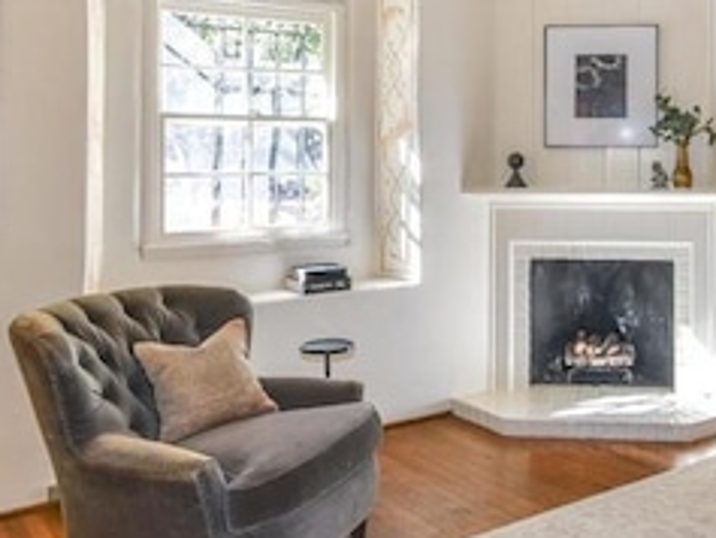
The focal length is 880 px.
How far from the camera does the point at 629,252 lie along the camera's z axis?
14.6 feet

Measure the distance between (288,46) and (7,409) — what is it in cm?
202

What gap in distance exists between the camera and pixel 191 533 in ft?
8.76

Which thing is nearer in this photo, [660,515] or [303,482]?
[303,482]

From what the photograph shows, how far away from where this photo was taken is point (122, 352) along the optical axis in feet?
10.5

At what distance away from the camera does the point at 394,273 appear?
473 centimetres

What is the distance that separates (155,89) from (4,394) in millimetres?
1410

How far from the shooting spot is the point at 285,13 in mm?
4443

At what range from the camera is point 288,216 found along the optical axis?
4.62 m

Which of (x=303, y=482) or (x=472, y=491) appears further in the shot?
(x=472, y=491)

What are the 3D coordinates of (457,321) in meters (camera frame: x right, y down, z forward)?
(0.55, 0.27, 4.69)

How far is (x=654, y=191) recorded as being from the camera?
14.1ft

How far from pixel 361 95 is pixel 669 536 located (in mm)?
2654

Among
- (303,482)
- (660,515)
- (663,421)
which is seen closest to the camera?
(303,482)

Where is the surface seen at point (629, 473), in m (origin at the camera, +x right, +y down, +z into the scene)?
(1.18, 0.87, 3.77)

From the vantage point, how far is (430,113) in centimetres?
447

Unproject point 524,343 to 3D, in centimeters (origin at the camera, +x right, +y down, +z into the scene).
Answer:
(90, 39, 472)

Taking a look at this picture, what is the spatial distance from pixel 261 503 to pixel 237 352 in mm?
725

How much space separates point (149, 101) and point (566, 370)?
2515 millimetres

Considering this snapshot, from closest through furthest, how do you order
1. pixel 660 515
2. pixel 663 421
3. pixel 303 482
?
1. pixel 303 482
2. pixel 660 515
3. pixel 663 421

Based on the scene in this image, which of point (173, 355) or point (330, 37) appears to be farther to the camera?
point (330, 37)

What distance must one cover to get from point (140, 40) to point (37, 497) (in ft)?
6.25

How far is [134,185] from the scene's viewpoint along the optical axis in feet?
13.7
